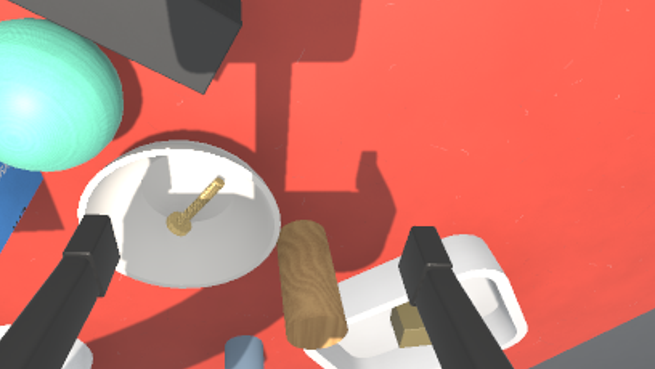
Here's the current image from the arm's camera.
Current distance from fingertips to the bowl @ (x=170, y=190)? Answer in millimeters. 104 mm
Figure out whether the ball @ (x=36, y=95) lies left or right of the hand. left
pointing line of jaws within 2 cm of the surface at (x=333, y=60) no
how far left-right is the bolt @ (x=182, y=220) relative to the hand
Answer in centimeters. left by 4.7 cm
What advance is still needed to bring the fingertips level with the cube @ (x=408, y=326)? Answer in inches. 3.0 in
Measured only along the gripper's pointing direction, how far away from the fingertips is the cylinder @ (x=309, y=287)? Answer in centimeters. 4.2 cm
